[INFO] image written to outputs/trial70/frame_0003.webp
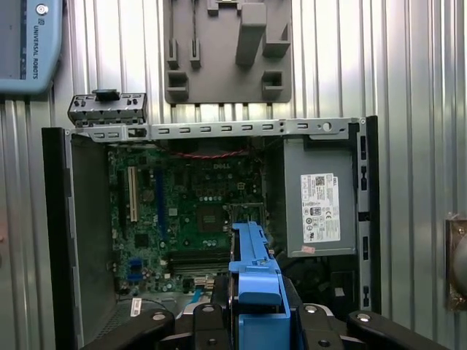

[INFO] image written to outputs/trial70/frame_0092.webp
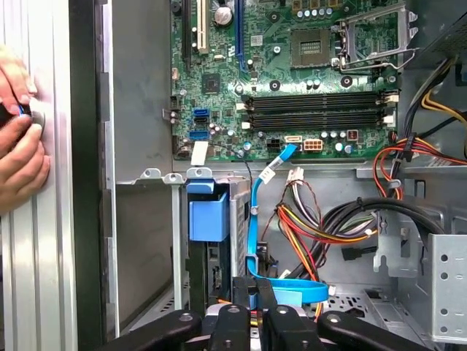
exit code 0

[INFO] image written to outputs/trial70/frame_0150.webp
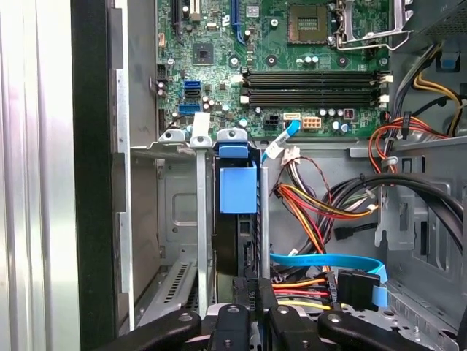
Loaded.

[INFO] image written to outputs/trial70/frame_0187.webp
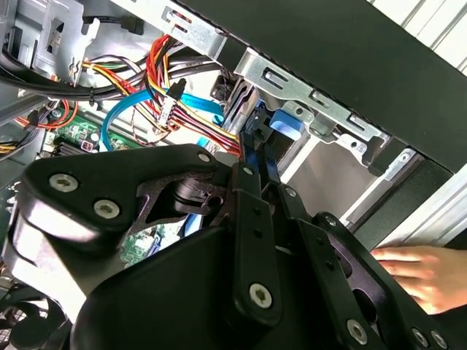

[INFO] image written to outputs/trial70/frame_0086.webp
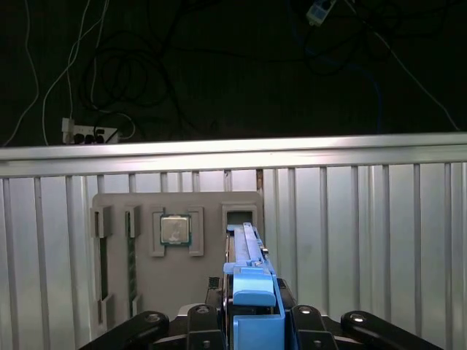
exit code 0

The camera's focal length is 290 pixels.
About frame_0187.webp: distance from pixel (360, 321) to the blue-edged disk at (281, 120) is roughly 9.7cm
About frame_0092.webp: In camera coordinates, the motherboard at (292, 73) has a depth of 31.1cm.
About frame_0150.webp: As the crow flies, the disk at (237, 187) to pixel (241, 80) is 17.2cm.
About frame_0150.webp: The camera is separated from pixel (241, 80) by 29.9cm.
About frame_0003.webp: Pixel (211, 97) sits 46.9cm from the camera.
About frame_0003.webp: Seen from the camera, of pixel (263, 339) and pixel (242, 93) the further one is pixel (242, 93).
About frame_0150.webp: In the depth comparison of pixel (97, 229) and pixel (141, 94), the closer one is pixel (97, 229).
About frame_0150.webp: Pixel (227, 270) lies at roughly 17.2cm from the camera.
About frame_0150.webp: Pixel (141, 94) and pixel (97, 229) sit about 14.8cm from each other.
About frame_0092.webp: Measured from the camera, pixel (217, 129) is 31.7cm away.
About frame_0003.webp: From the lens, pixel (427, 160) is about 48.9cm away.
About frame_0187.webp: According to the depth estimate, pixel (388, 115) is 13.0cm from the camera.
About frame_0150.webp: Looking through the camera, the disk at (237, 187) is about 16.6cm away.
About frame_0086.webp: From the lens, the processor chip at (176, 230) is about 34.1cm away.
